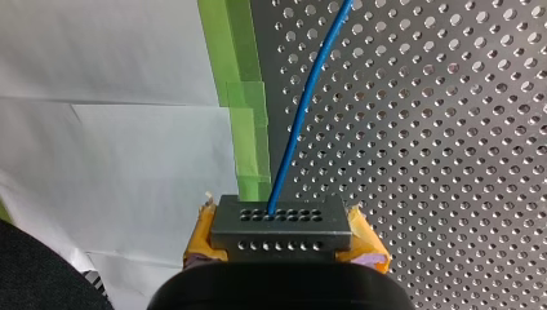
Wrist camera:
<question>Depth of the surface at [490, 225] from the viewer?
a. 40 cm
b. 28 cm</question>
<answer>a</answer>
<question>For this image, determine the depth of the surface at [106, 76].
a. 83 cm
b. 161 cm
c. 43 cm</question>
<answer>c</answer>
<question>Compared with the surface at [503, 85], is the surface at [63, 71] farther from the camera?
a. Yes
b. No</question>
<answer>a</answer>
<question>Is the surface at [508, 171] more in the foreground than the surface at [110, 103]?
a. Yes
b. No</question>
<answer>a</answer>
